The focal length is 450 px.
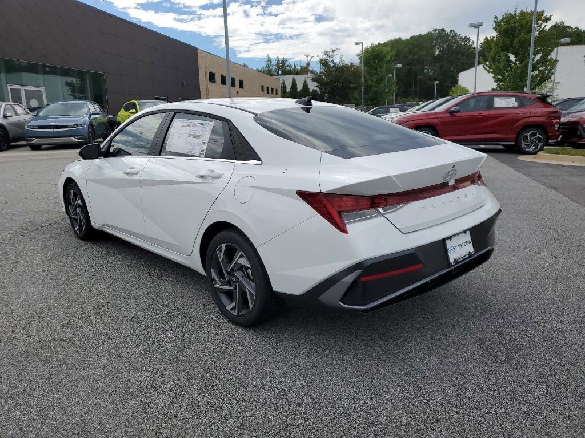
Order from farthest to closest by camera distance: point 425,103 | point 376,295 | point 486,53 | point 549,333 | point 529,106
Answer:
1. point 486,53
2. point 425,103
3. point 529,106
4. point 549,333
5. point 376,295

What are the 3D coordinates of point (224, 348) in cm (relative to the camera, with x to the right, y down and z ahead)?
(-43, 81, 283)

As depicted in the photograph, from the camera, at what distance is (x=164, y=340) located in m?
2.93

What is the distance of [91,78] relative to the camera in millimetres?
28391

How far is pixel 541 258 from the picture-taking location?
14.2 feet

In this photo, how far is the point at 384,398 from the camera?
232 centimetres

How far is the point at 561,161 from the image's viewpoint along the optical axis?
11359 millimetres

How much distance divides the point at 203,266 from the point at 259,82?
213 feet

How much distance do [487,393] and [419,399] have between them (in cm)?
37

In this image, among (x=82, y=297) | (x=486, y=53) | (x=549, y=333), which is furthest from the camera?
(x=486, y=53)

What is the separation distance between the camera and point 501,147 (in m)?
15.7

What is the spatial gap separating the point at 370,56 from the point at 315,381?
218 feet

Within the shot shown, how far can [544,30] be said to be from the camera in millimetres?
28328

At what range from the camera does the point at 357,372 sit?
2.56 meters

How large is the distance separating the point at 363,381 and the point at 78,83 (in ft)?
96.2

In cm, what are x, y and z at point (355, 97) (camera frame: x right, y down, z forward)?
(804, -1547, 5750)

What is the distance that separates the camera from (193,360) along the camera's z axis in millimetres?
2699

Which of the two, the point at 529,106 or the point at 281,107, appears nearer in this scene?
the point at 281,107

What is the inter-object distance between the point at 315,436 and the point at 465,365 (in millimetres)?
1045

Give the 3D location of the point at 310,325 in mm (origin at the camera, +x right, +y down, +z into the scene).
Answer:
(124, 736, 3117)

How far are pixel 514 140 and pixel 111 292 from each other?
40.3 ft

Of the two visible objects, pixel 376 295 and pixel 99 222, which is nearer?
pixel 376 295

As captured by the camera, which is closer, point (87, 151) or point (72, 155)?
point (87, 151)
